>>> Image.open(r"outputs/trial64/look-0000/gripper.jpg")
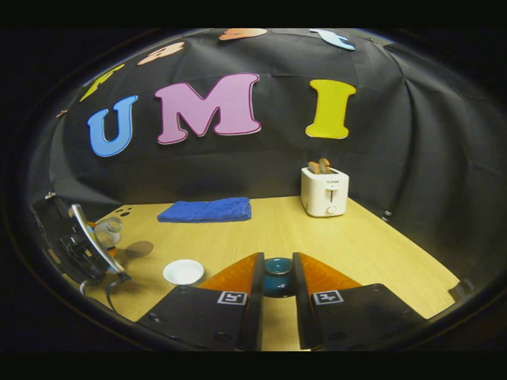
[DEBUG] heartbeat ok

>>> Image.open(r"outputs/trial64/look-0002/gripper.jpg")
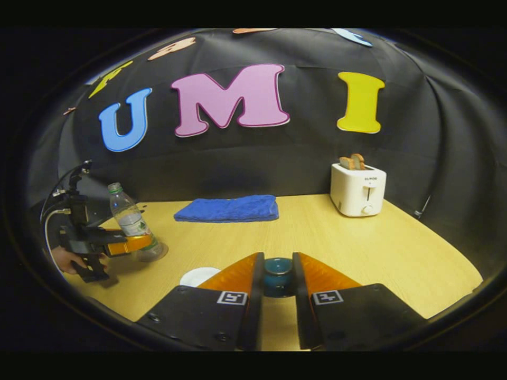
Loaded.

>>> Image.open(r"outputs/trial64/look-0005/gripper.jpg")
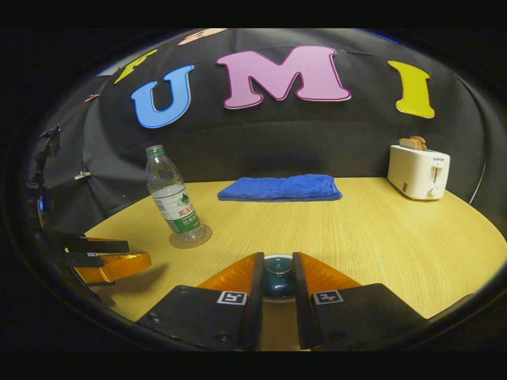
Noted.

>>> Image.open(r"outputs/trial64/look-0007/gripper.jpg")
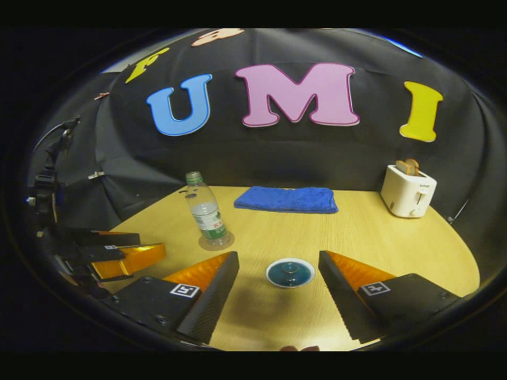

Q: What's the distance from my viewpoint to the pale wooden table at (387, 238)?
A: 11.0 inches.
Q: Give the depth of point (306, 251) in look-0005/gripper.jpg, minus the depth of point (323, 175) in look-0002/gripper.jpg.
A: -11.2 inches.
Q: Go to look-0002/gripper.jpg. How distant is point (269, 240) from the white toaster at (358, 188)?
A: 9.7 inches.
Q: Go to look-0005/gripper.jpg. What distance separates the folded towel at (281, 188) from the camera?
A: 16.6 inches.
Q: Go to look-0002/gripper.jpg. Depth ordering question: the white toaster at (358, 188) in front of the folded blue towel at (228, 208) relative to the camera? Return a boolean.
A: True
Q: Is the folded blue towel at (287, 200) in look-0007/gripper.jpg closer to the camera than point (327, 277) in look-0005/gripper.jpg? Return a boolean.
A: False
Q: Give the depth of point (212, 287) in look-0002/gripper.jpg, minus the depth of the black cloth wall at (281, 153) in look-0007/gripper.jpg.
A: -17.3 inches.
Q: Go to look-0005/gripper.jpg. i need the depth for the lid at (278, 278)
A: 4.2 inches.
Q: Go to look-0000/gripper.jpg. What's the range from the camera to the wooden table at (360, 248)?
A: 10.5 inches.
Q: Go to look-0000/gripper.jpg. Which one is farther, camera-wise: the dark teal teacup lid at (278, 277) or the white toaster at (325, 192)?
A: The white toaster.
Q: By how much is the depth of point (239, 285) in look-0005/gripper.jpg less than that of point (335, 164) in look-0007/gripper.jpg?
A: 15.4 inches.
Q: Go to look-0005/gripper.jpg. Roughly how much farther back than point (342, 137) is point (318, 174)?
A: 3.4 inches.
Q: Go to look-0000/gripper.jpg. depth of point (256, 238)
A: 14.7 inches.
